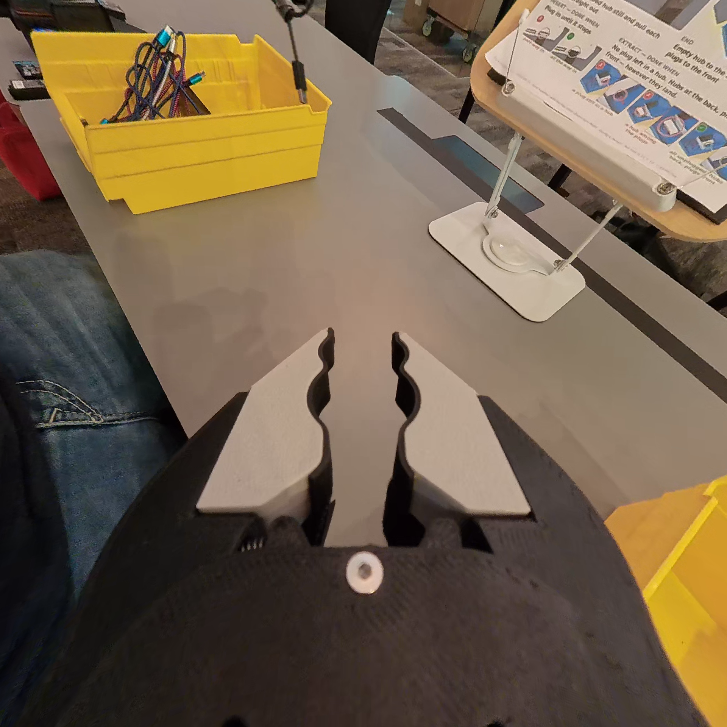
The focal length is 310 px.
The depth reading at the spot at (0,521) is 180 mm.
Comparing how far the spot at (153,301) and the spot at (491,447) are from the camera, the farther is the spot at (153,301).
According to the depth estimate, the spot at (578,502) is 64 mm from the camera.
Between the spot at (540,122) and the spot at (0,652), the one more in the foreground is the spot at (0,652).
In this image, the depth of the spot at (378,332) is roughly 361 mm.
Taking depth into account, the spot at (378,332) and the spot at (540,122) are 279 mm apart.
